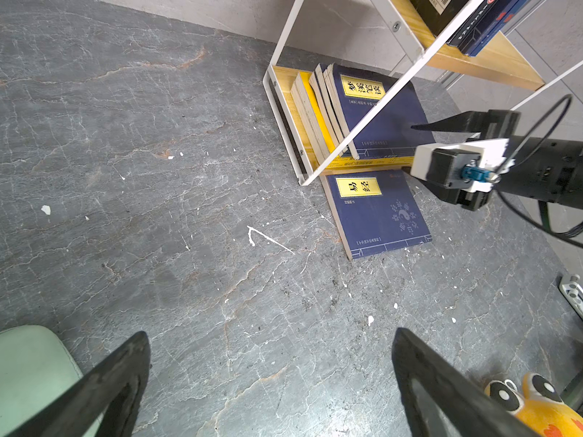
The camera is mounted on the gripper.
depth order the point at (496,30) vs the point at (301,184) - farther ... point at (301,184)
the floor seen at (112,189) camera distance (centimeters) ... 24.9
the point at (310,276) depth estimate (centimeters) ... 31.8
